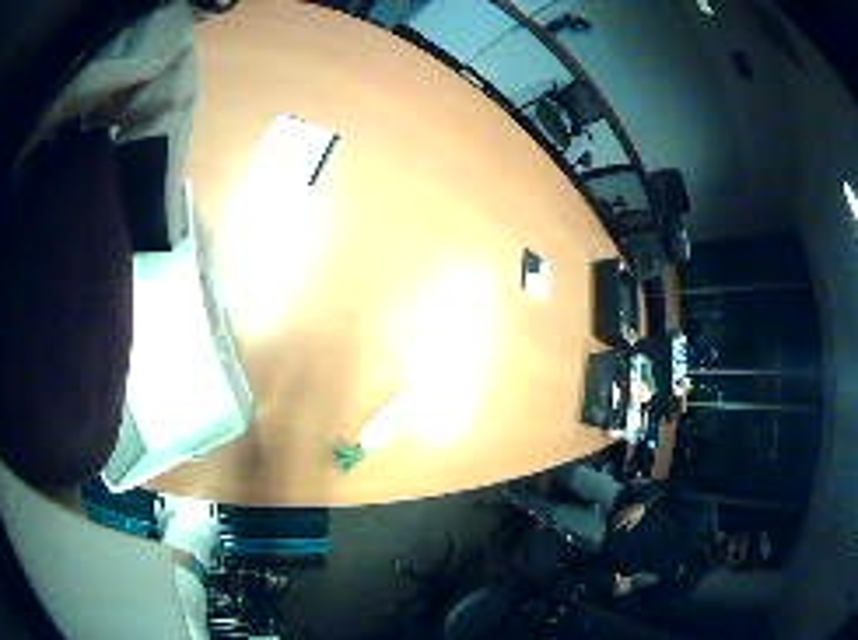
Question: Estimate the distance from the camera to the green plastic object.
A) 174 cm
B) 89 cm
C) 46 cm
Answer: C

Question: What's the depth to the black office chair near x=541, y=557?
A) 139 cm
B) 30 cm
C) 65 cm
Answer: A

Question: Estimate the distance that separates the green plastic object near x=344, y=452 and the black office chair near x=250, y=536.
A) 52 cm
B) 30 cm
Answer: B

